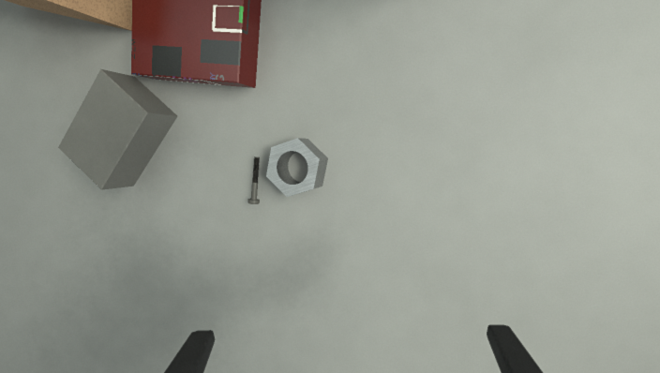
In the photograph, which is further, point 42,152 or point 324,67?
point 42,152

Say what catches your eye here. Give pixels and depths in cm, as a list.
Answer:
- nut (282, 170): 25.4 cm
- block (116, 130): 26.6 cm
- bolt (255, 183): 26.5 cm

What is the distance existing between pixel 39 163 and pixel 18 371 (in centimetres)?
19.2

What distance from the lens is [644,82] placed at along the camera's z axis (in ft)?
0.643

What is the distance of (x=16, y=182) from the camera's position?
0.339m

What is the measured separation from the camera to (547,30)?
208mm

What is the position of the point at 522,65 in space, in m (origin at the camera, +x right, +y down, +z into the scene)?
(0.106, -0.066, 0.213)

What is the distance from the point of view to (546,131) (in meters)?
0.212

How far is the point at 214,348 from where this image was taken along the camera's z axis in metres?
0.295

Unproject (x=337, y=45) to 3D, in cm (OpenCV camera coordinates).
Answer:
(0.6, -8.6, 24.5)

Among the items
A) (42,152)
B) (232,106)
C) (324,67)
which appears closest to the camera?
(324,67)

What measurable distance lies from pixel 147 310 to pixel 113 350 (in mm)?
52

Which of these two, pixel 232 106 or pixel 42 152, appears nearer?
pixel 232 106

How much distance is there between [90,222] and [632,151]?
369 millimetres

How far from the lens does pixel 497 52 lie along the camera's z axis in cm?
21.7

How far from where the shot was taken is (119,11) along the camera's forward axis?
0.898ft

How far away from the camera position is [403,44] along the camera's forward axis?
23.2 cm

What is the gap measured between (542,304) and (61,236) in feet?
1.174
